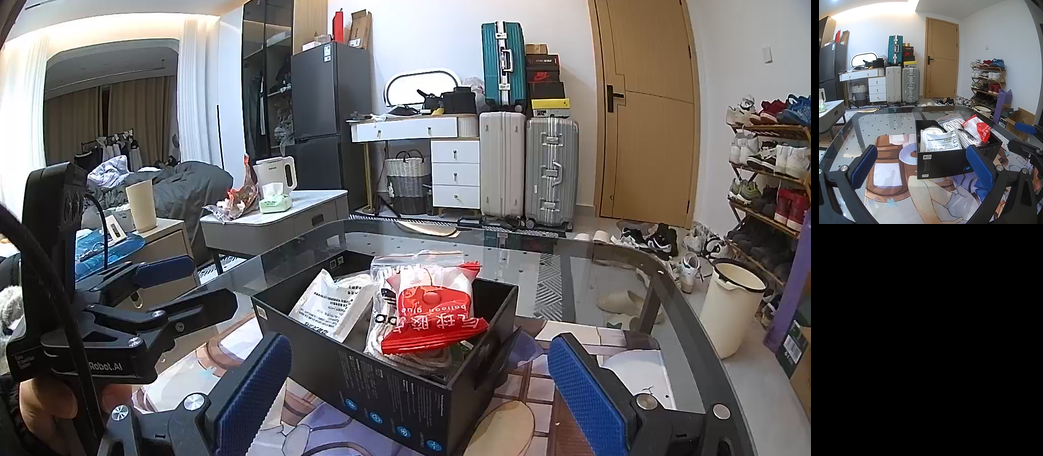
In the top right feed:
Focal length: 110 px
Along the camera's viewing axis, the printed white label at pixel x=940, y=141 is 0.20 metres out.
Between the spot at x=853, y=119 and the spot at x=977, y=64, the object deeper in the scene is the spot at x=977, y=64.
Measured from the camera, the spot at x=920, y=68 is 2.38 metres away.
